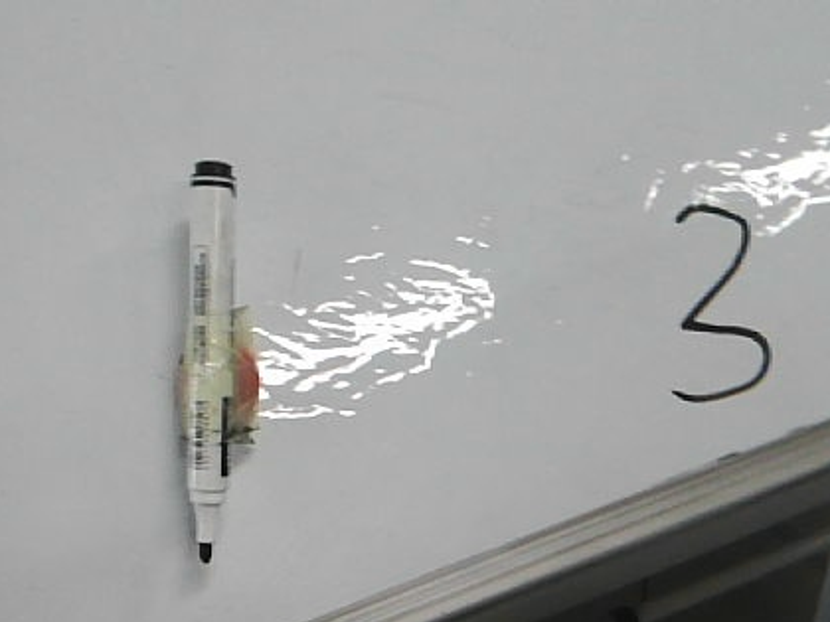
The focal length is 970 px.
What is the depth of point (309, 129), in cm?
35.8
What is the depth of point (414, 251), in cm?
36.8
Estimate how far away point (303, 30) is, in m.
0.355
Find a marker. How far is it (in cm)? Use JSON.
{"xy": [210, 301], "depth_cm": 32.8}
